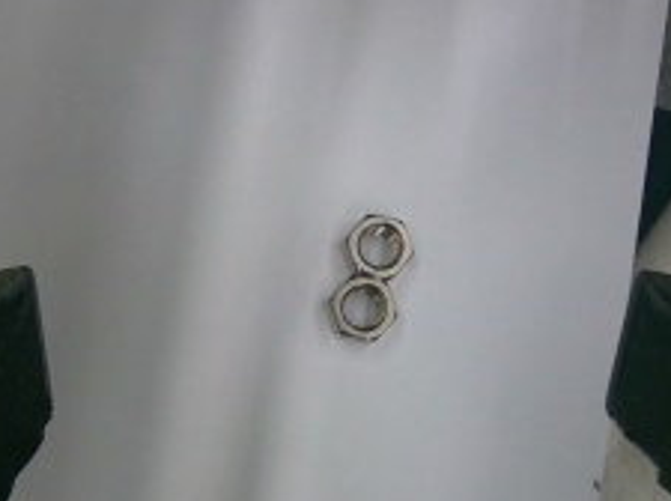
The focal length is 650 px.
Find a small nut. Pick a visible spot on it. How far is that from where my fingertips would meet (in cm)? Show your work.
Where the fingertips would meet: pixel (312, 297), depth ≈ 10.8 cm
Small nut: pixel (368, 323), depth ≈ 22.7 cm
Forward = object depth - fingertip depth = 22.7 - 10.8 = 11.9 cm
Right of the fingertips ≈ 2.5 cm
Down from the fingertips ≈ 0.4 cm
Distance = √(forward² + right² + down²) = √(11.9² + 2.5² + 0.4²) = 12.2 cm
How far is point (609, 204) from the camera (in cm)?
23.2
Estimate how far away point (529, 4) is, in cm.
23.4
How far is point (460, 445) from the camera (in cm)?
22.8
